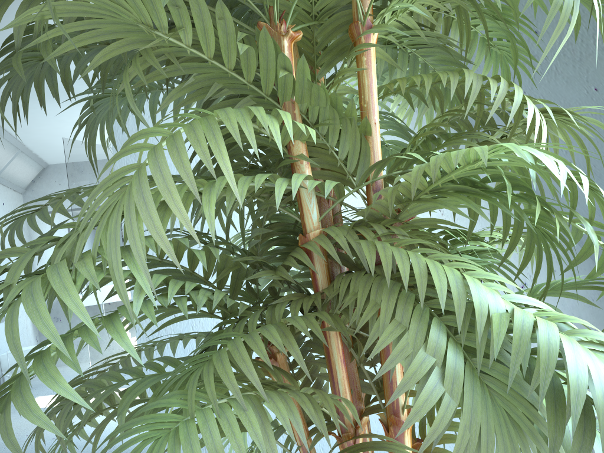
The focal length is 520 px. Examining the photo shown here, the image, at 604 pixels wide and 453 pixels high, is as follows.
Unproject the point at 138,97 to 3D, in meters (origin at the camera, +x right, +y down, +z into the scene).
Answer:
(-0.28, -0.22, 0.90)

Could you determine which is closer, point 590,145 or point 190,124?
point 190,124

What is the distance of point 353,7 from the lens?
0.67m

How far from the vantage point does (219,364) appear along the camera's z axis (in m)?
0.49

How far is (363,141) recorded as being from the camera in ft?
2.07

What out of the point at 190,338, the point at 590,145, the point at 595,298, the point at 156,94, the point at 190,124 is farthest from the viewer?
the point at 595,298

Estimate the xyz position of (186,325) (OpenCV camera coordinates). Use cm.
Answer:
(-37, 31, 167)

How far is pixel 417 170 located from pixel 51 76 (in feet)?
1.94

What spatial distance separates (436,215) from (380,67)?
1.12 m

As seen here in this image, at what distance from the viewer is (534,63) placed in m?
1.52

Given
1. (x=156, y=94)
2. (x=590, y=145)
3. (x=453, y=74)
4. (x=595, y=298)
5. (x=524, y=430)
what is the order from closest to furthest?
(x=524, y=430), (x=453, y=74), (x=156, y=94), (x=590, y=145), (x=595, y=298)

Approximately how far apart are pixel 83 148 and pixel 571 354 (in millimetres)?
1593

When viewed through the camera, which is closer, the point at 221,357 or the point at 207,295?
the point at 221,357

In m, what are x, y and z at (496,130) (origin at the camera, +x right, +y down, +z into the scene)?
(0.30, -0.15, 0.80)

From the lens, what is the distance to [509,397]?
0.43m

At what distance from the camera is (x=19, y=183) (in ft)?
5.28

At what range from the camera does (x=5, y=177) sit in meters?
1.60

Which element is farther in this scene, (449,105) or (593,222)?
(449,105)

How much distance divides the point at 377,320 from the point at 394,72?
0.51m

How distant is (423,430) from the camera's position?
73 centimetres

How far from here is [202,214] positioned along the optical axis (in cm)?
53

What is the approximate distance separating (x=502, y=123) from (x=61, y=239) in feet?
5.39

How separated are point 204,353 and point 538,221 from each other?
408 millimetres
